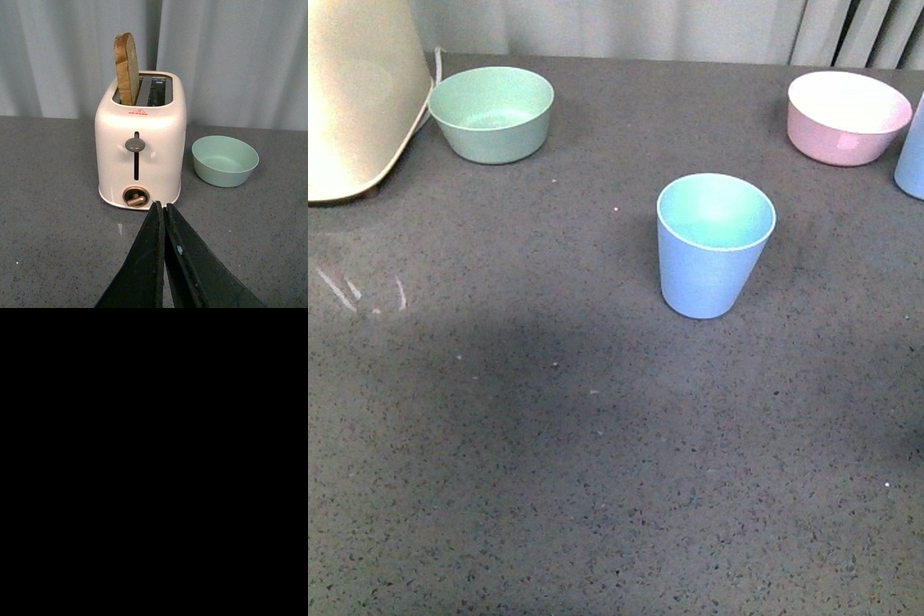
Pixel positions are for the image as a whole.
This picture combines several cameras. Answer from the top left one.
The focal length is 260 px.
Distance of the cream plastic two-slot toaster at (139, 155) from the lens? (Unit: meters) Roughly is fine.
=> 0.33 m.
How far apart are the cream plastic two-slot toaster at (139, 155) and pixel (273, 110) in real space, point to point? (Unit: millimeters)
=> 471 mm.
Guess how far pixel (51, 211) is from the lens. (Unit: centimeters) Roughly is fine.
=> 39 cm.
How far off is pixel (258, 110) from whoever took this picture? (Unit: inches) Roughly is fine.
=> 26 in.
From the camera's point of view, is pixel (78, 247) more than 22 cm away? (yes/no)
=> Yes.
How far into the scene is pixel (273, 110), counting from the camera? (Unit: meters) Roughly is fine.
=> 0.66 m.
